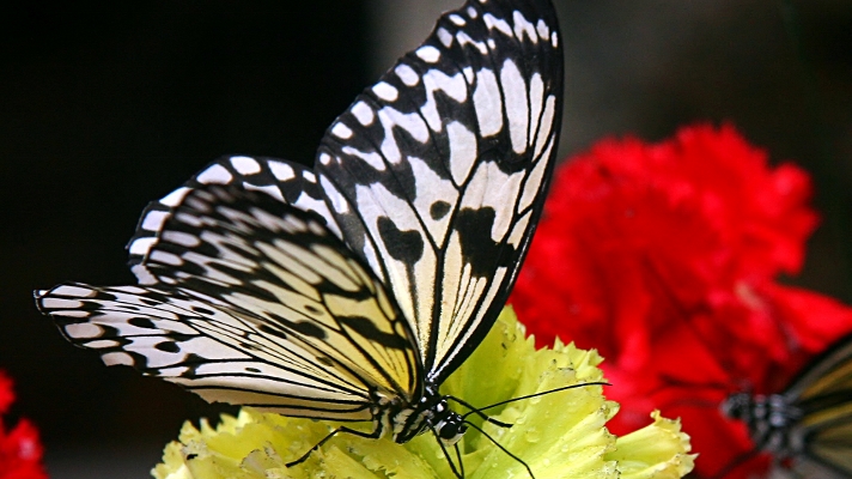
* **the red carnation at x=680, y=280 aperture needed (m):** 0.065
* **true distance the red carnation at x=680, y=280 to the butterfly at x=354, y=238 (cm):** 9.4
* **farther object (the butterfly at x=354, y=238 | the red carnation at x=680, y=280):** red carnation
